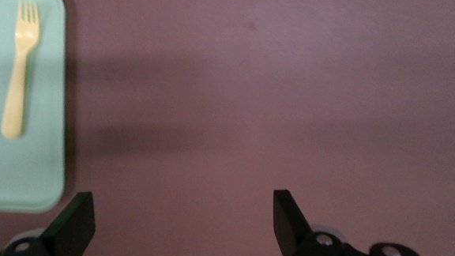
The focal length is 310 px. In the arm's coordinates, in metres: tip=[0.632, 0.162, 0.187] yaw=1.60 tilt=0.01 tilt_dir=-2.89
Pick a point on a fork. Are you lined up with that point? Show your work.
Fork: pixel (27, 21)
Where the gripper would land: (193, 117)
Offset right in the image ~ -0.187 m
Offset up in the image ~ 0.114 m
Image right, in the arm's axes = (cos(yaw), sin(yaw)) = (cos(1.60), sin(1.60)) = (-0.029, 1.000)
Image up, in the arm's axes = (-sin(yaw), cos(yaw)) = (-1.000, -0.029)
Move = offset right * image right + offset up * image up = -0.187 * (-0.029, 1.000) + 0.114 * (-1.000, -0.029) = (-0.109, -0.190) m
Goal = tip + move = (0.632, 0.162) + (-0.109, -0.190) = (0.523, -0.028) m
Distance to move = sqrt((-0.109)**2 + (-0.190)**2) = 0.219 m
Lined up (within 0.02 m)? 0.219 >= 0.02, so no
